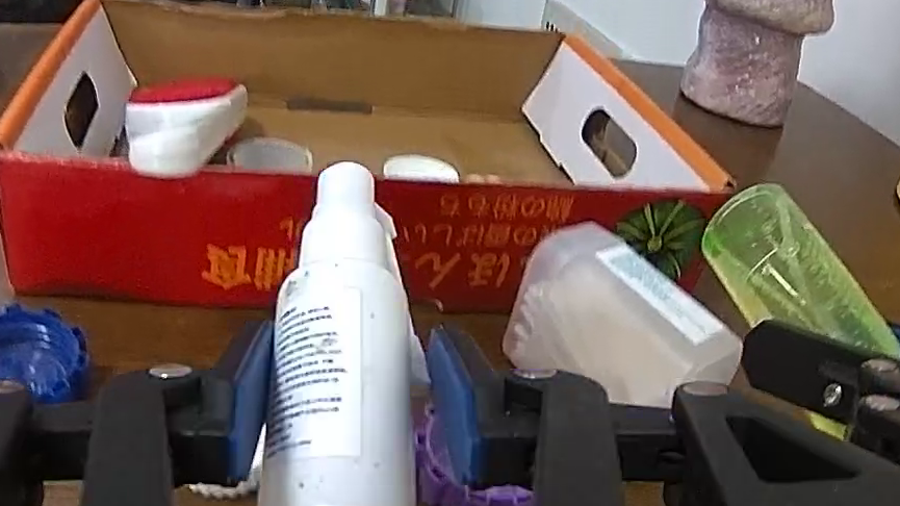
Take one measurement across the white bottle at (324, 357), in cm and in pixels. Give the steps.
Actual size ≈ 2.5 cm
Edge pixels: (274, 357), (412, 357)
Size in pixels = 412 - 274 = 138 px
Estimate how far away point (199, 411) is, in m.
0.099
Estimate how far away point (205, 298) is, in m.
0.328
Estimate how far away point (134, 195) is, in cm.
29.6
